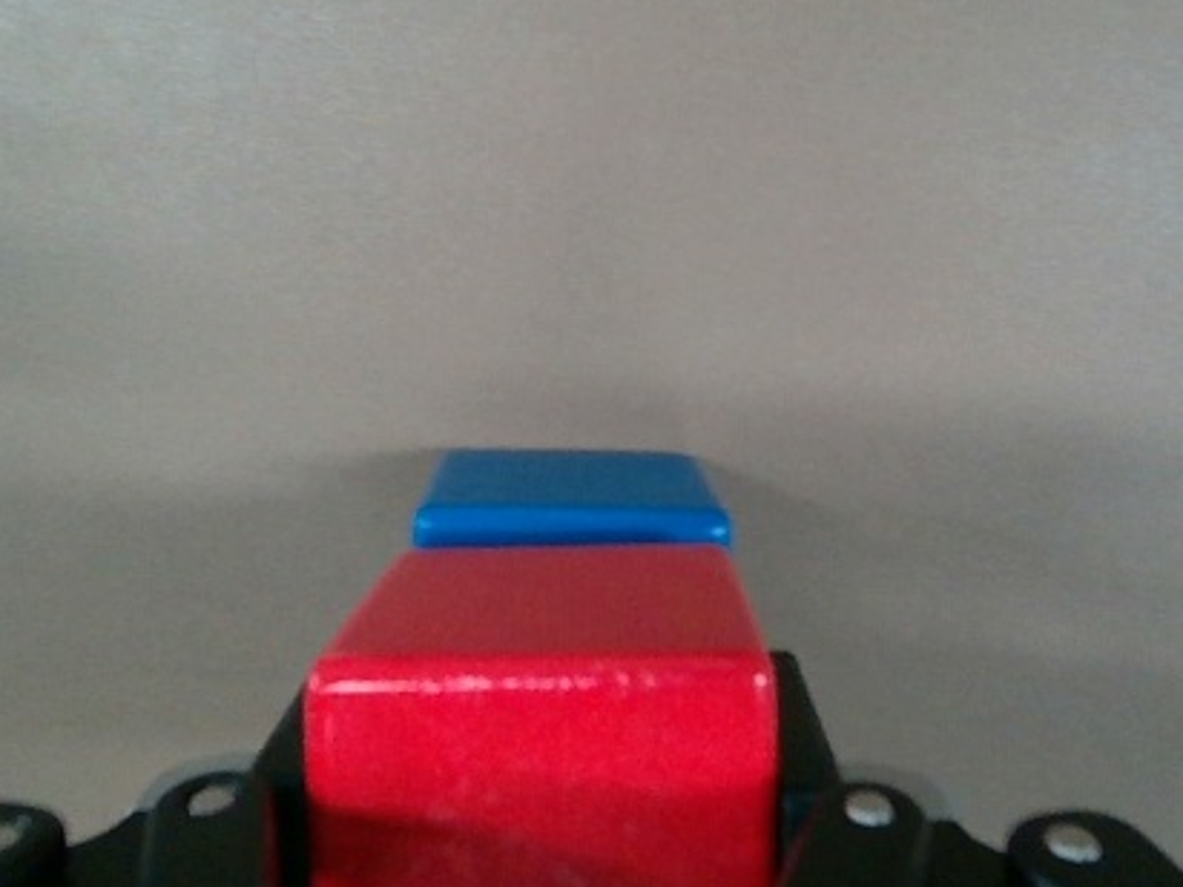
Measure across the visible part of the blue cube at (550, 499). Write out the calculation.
True size ≈ 4.6 cm
Edges: (423, 499), (713, 499)
Apparent size = 713 − 423 = 290 px
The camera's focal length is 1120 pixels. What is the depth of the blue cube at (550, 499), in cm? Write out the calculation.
Depth = focal length × true size ÷ apparent size = 1120 × 4.6 ÷ 290 = 17.8 cm
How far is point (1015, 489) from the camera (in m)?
0.223
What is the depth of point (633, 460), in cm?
20.7
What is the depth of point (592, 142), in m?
0.212
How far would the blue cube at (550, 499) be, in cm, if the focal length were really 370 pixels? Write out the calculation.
Depth = focal length × true size ÷ apparent size = 370 × 4.6 ÷ 290 = 5.9 cm
